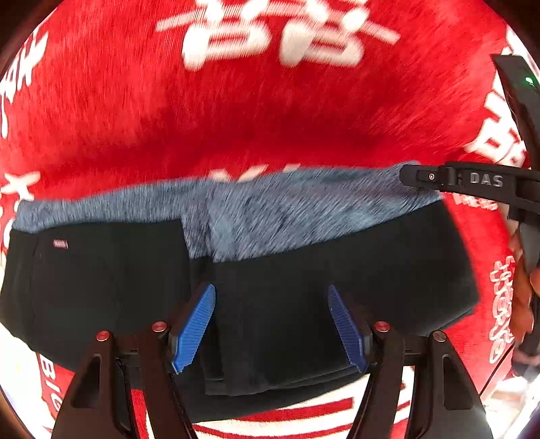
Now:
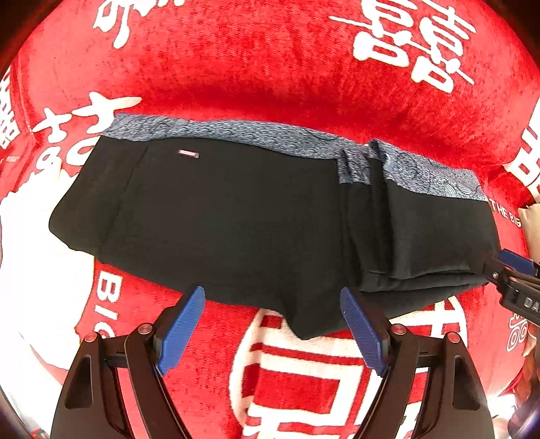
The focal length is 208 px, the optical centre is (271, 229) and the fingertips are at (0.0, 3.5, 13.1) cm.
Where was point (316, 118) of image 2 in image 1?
[184, 154]
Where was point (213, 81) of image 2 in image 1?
[74, 151]
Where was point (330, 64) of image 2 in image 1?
[163, 90]
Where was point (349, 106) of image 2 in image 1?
[211, 129]
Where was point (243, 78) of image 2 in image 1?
[93, 139]
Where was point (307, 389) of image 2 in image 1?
out of view
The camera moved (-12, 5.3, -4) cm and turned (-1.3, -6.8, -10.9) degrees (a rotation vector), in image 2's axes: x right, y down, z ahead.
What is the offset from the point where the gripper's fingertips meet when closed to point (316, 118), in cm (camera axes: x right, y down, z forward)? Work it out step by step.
In image 1: (184, 154)
Lens distortion: too large to triangulate
Depth ≈ 25.7 cm
Right of the camera ≈ 6.3 cm
Down from the camera ≈ -15.6 cm
Offset = (right, down, depth) - fingertips = (6.3, -15.6, 25.7) - (0.0, 3.5, 13.1) = (6.3, -19.1, 12.6) cm
If I closed now, would that point be between the fingertips? no
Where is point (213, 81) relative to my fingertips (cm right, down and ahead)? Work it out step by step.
In image 1: (74, 151)
Lens distortion: too large to triangulate
Depth ≈ 21.6 cm
Right of the camera ≈ -7.7 cm
Down from the camera ≈ -19.6 cm
Offset = (right, down, depth) - fingertips = (-7.7, -19.6, 21.6) - (0.0, 3.5, 13.1) = (-7.7, -23.1, 8.5) cm
If I closed now, would that point be between the fingertips? no
